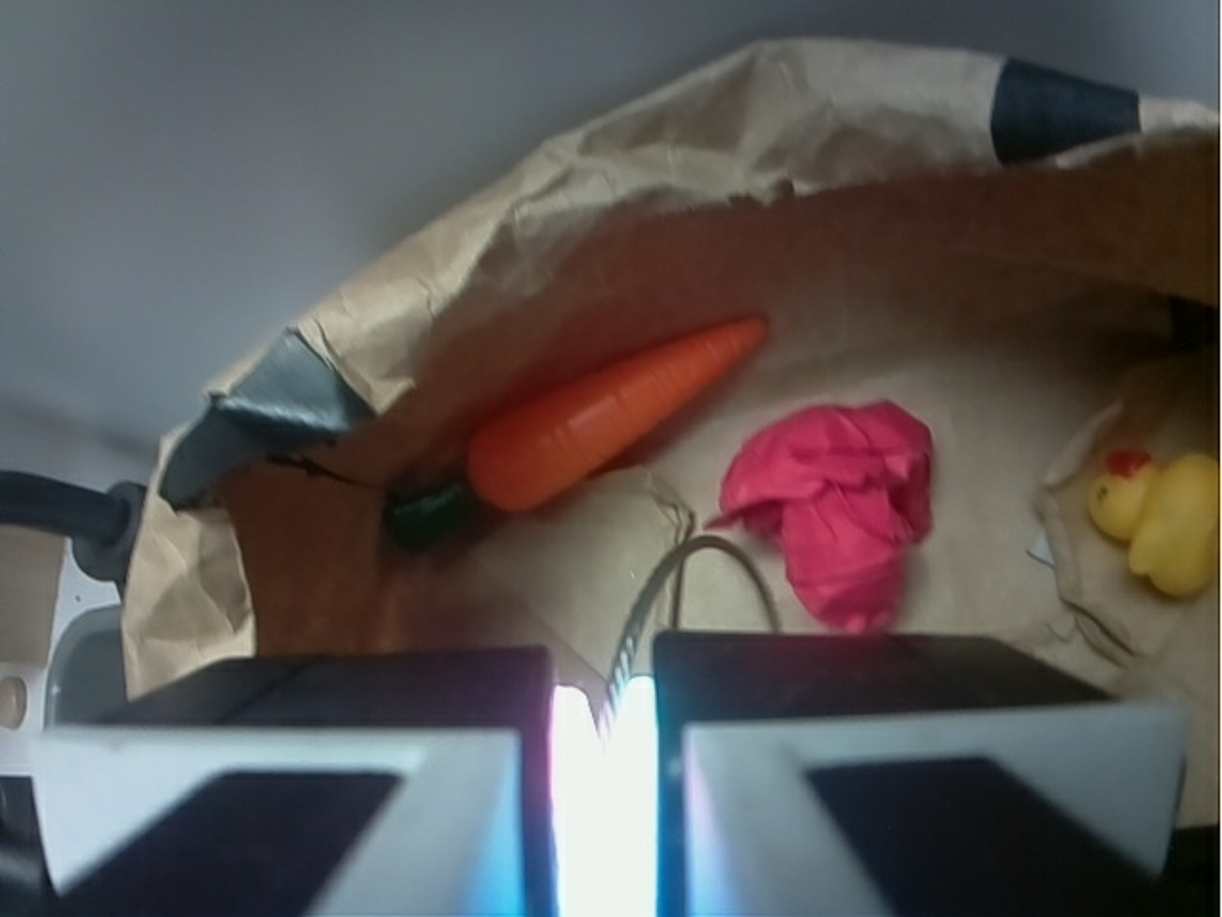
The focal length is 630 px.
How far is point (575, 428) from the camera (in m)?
0.185
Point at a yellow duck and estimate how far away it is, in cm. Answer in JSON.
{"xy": [1161, 514], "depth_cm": 13.2}
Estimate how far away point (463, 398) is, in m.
0.176
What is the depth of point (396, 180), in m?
0.146
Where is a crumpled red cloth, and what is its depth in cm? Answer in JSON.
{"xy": [839, 495], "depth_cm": 14.8}
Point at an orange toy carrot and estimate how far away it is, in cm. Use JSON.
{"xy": [611, 409], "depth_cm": 18.2}
